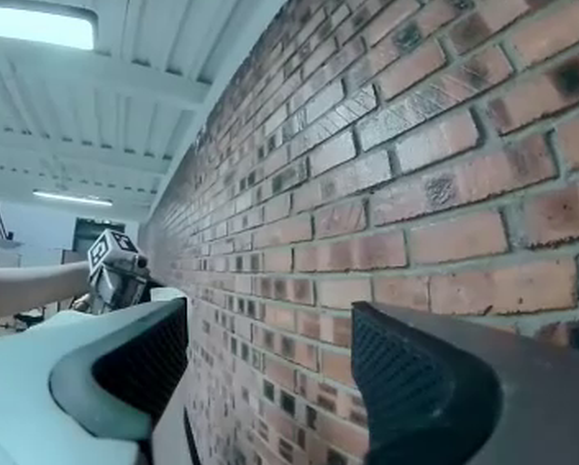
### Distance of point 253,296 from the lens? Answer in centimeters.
Roughly 64.9 centimeters.

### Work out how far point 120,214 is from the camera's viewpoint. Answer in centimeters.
Roughly 377.6 centimeters.

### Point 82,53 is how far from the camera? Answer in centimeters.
Roughly 98.6 centimeters.

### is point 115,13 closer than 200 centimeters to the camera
Yes.

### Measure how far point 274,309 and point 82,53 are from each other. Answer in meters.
Roughly 1.856 meters.

